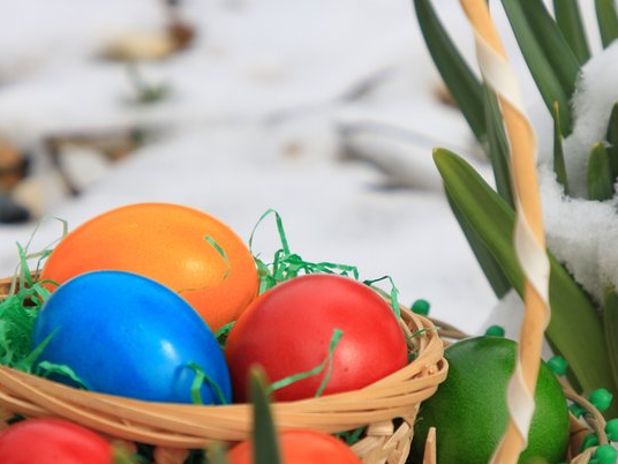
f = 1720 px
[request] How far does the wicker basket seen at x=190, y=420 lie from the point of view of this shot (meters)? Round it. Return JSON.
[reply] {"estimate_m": 0.43}
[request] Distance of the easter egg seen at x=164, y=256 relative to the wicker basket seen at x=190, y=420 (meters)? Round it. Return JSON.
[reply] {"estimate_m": 0.08}
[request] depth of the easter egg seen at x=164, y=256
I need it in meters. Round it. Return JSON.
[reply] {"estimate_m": 0.50}
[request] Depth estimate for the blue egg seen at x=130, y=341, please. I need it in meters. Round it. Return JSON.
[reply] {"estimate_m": 0.45}
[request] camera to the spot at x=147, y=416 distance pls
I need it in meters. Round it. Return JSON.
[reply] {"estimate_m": 0.43}
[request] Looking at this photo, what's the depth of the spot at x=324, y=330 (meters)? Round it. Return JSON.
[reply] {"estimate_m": 0.47}
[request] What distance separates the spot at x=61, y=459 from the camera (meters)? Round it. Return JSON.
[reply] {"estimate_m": 0.42}
